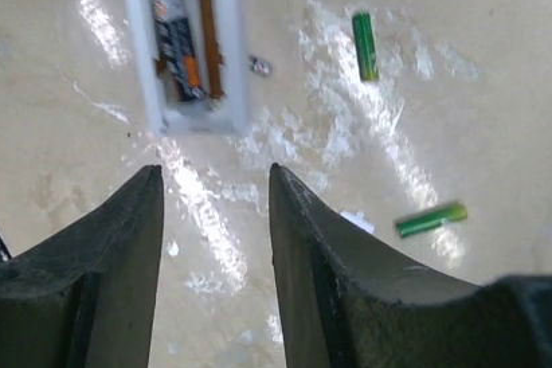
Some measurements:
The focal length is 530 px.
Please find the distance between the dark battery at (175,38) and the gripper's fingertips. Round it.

Approximately 5 centimetres

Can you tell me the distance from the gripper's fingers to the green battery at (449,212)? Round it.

Approximately 24 centimetres

